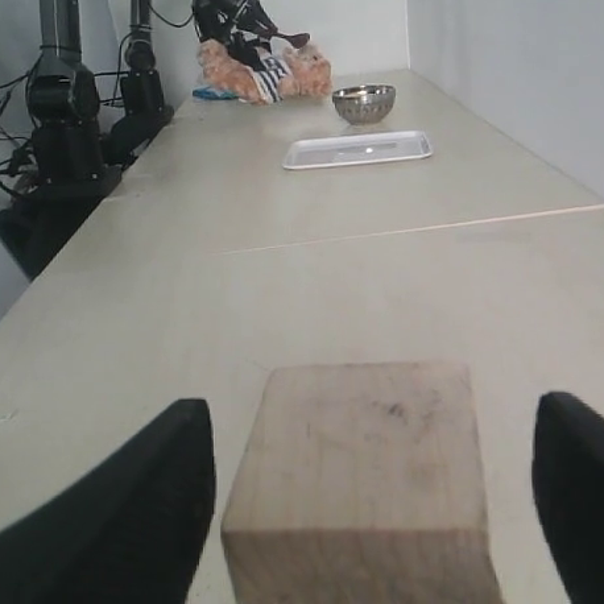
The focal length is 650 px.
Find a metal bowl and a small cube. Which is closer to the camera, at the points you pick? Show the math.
Metal bowl: at (364, 103), depth ≈ 135.3 cm
Small cube: at (362, 460), depth ≈ 11.7 cm
Comparison: 11.7 < 135.3
Answer: small cube
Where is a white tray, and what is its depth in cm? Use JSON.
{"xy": [358, 149], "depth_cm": 117.2}
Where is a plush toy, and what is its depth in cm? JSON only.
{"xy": [264, 70], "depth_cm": 155.6}
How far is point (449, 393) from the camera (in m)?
0.131
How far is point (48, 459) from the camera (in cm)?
47.2
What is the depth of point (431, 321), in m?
0.601
